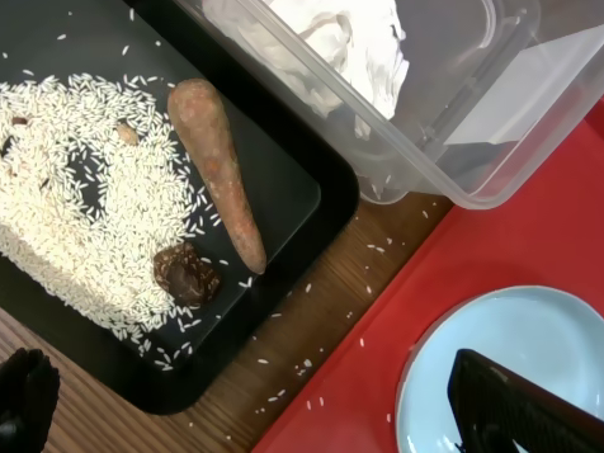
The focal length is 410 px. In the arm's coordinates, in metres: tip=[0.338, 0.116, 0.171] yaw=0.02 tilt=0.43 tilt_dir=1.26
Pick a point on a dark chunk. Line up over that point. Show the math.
Dark chunk: at (185, 275)
Spot straight below the gripper: (212, 264)
Offset right in the picture ≈ -0.017 m
Offset up in the picture ≈ -0.004 m
Picture right, in the arm's axes = (cos(yaw), sin(yaw)) = (cos(0.02), sin(0.02)) = (1.000, 0.020)
Picture up, in the arm's axes = (-sin(yaw), cos(yaw)) = (-0.020, 1.000)
Move = offset right × picture right + offset up × picture up = -0.017 × (1.000, 0.020) + (-0.004) × (-0.020, 1.000) = (-0.017, -0.004) m
Goal = tip + move = (0.338, 0.116) + (-0.017, -0.004) = (0.321, 0.112) m
Length of the move = √((-0.017)² + (-0.004)²) = 0.017 m
Lined up already (within 0.02 m)? 0.017 < 0.02, so yes
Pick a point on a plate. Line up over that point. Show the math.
Plate: at (529, 326)
Spot straight below the gripper: (212, 264)
Offset right in the picture ≈ 0.240 m
Offset up in the picture ≈ -0.052 m
Picture right, in the arm's axes = (cos(yaw), sin(yaw)) = (cos(0.02), sin(0.02)) = (1.000, 0.020)
Picture up, in the arm's axes = (-sin(yaw), cos(yaw)) = (-0.020, 1.000)
Move = offset right × picture right + offset up × picture up = 0.240 × (1.000, 0.020) + (-0.052) × (-0.020, 1.000) = (0.241, -0.047) m
Goal = tip + move = (0.338, 0.116) + (0.241, -0.047) = (0.579, 0.069) m
Length of the move = √(0.241² + (-0.047)²) = 0.246 m
Lined up already (within 0.02 m)? 0.246 ≥ 0.02, so no
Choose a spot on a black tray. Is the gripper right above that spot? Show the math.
Black tray: at (298, 178)
Spot straight below the gripper: (212, 264)
Offset right in the picture ≈ 0.058 m
Offset up in the picture ≈ 0.057 m
Picture right, in the arm's axes = (cos(yaw), sin(yaw)) = (cos(0.02), sin(0.02)) = (1.000, 0.020)
Picture up, in the arm's axes = (-sin(yaw), cos(yaw)) = (-0.020, 1.000)
Move = offset right × picture right + offset up × picture up = 0.058 × (1.000, 0.020) + 0.057 × (-0.020, 1.000) = (0.057, 0.058) m
Goal = tip + move = (0.338, 0.116) + (0.057, 0.058) = (0.395, 0.174) m
Length of the move = √(0.057² + 0.058²) = 0.081 m
Lined up (within 0.02 m)? 0.081 ≥ 0.02, so no
